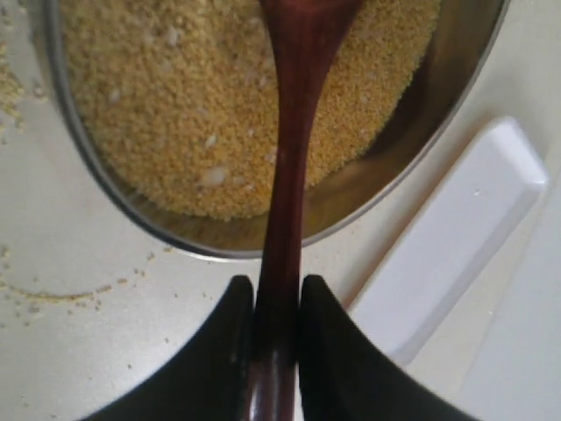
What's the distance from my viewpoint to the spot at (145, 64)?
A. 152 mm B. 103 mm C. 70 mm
B
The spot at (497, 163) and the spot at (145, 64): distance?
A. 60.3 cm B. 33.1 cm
B
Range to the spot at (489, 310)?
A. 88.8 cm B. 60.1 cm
B
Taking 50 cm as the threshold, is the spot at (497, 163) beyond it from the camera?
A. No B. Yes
A
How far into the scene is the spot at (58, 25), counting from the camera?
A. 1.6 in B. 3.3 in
B
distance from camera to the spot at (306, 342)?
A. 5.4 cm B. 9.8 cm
B
